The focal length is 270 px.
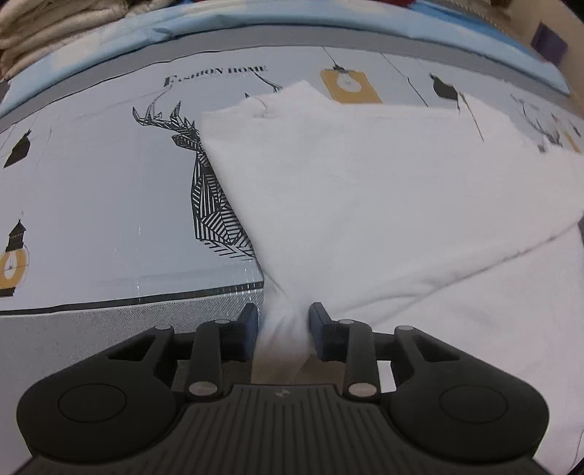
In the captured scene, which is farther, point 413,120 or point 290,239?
point 413,120

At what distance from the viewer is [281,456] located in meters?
0.04

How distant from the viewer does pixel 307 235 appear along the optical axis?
0.19 metres

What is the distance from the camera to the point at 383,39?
358 millimetres

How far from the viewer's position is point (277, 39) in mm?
322

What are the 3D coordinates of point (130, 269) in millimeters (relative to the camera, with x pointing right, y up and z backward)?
(-114, -18, -176)

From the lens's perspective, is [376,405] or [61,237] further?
[61,237]

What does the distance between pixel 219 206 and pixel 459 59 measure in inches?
22.01

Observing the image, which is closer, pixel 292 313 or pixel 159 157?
pixel 292 313

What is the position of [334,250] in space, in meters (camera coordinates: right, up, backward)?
(0.034, -0.004, -0.186)

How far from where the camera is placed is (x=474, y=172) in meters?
0.24

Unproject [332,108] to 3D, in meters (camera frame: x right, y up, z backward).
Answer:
(0.048, 0.139, -0.251)

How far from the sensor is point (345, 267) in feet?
0.60

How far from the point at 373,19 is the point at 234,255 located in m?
0.53

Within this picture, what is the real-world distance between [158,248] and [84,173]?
0.429 ft

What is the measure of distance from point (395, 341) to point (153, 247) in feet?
0.56

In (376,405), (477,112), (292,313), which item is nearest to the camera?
(376,405)

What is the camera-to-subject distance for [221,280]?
0.18 m

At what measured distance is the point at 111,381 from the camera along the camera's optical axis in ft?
0.18

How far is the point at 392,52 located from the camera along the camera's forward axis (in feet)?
1.10

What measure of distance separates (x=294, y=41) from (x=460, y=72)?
0.30 metres

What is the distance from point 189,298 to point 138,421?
0.432ft

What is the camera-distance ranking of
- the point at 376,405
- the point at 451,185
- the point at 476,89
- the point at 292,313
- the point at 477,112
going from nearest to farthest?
1. the point at 376,405
2. the point at 292,313
3. the point at 451,185
4. the point at 477,112
5. the point at 476,89
